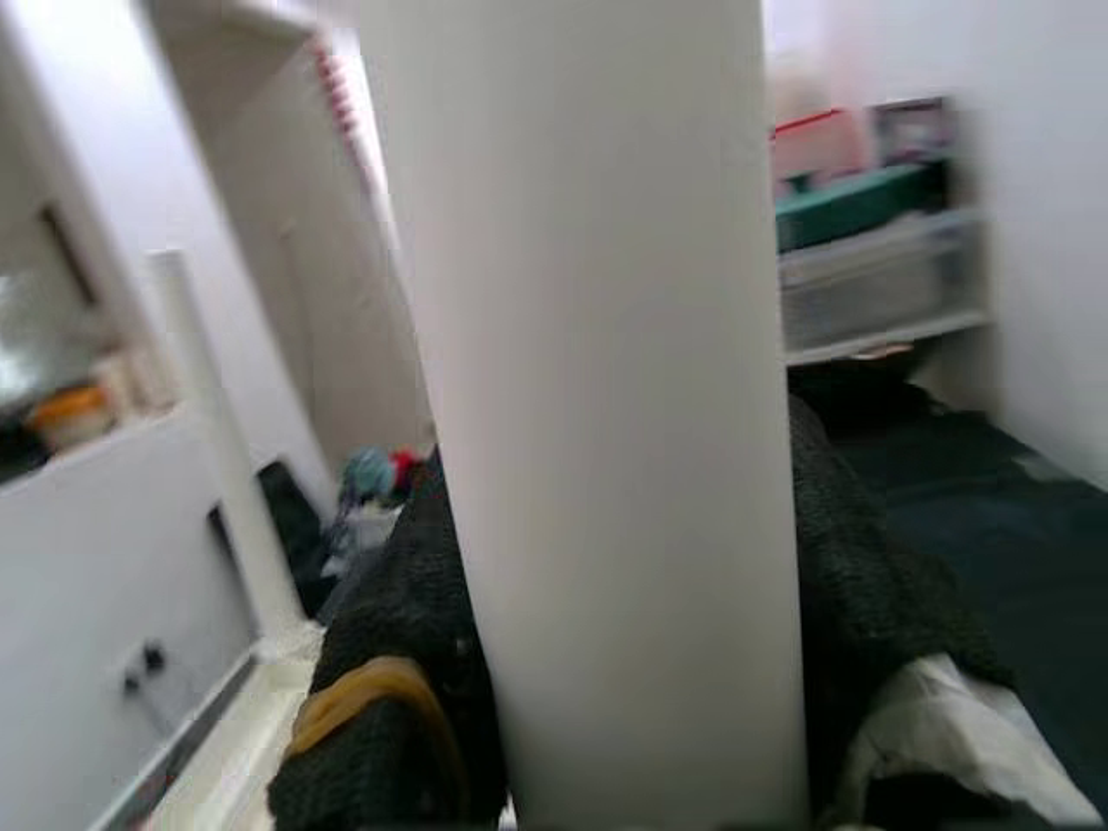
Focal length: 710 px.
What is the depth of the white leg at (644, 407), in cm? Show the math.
Actual size ≈ 3.2 cm
Opposite edges: (435, 422), (786, 398)
Apparent size = √((786 - 435)² + (422 - 398)²) = 352 px
Distance = focal length · actual size / apparent size = 710 · 3.2 / 352 = 6.5 cm
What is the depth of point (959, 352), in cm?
92.9
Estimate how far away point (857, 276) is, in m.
0.858
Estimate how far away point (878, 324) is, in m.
0.875
